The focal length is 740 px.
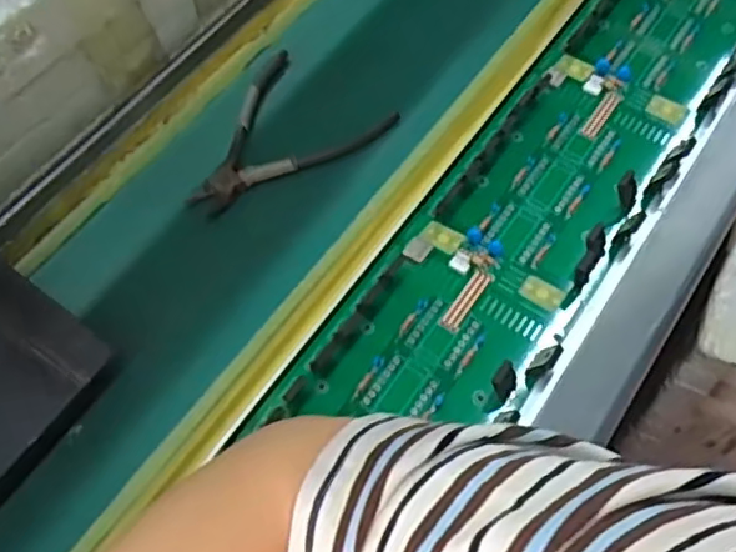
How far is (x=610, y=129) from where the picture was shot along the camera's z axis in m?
0.51

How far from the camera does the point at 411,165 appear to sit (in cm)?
49.8

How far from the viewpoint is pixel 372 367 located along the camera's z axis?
1.426 feet

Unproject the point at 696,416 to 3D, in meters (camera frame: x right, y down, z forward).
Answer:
(0.334, 0.142, 0.748)

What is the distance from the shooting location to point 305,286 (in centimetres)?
45.8

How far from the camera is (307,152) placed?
50.7cm

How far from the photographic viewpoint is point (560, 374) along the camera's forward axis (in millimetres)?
426

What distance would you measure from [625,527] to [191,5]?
608 millimetres

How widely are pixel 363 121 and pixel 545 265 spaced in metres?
0.17

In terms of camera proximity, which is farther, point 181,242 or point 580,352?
point 181,242

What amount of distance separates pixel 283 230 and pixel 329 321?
78 mm

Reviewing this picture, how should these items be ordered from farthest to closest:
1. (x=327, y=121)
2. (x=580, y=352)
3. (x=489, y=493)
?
(x=327, y=121) → (x=580, y=352) → (x=489, y=493)

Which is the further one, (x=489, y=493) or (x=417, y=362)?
(x=417, y=362)

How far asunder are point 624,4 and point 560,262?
0.794 ft

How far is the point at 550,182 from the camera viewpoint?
493mm

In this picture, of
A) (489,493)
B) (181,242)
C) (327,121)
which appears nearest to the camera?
(489,493)

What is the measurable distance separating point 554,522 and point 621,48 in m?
0.44

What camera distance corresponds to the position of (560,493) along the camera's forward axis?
0.733 feet

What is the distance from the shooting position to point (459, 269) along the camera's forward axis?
1.522 ft

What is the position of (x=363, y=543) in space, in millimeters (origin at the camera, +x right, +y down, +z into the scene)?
(-1, 89, 246)

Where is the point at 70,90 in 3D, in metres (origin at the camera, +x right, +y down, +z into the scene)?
(-0.239, -0.149, 0.592)

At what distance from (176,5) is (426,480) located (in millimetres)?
541
